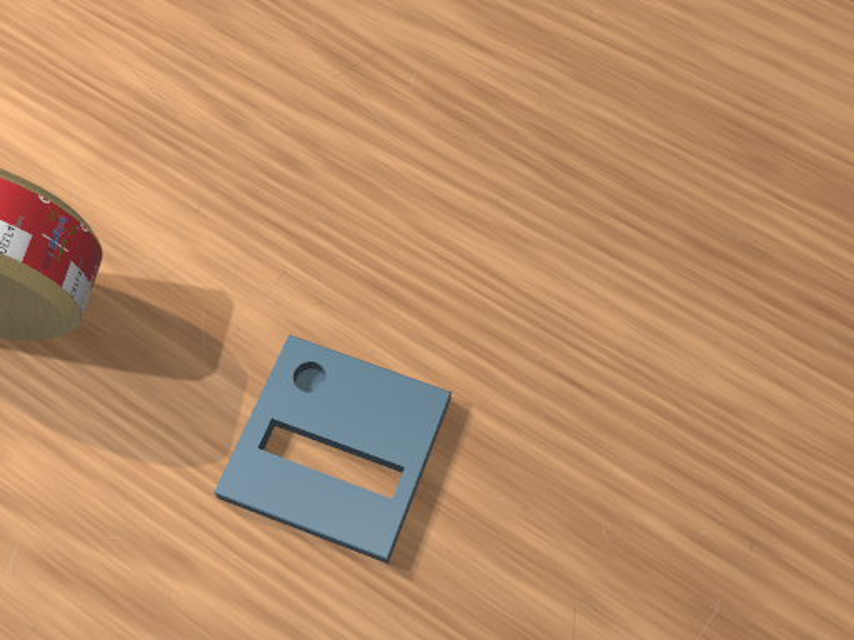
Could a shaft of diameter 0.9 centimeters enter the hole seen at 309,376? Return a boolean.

true

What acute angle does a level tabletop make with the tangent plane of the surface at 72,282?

83 deg

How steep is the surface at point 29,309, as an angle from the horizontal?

90 deg

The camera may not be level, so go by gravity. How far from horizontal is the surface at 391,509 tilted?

0 deg

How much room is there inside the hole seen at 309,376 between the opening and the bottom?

0.8 centimeters

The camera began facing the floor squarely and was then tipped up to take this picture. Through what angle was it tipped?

24 deg

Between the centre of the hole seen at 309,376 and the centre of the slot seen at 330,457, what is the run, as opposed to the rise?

3.3 centimeters

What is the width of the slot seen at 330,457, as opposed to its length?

1.3 centimeters

